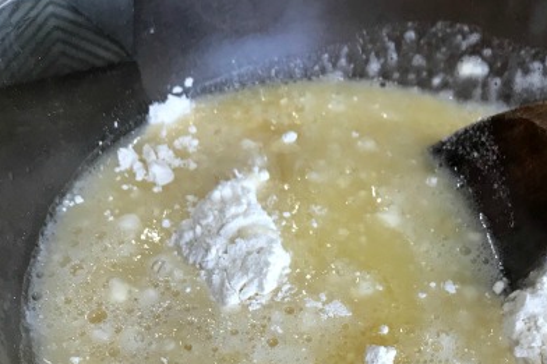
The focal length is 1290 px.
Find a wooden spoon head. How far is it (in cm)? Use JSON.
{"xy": [510, 186], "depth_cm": 40.3}
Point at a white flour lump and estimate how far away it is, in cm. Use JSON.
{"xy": [235, 241], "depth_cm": 38.6}
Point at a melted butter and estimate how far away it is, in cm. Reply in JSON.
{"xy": [307, 363], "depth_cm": 37.2}
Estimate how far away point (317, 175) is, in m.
0.41
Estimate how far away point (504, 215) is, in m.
0.40
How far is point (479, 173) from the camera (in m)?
0.41
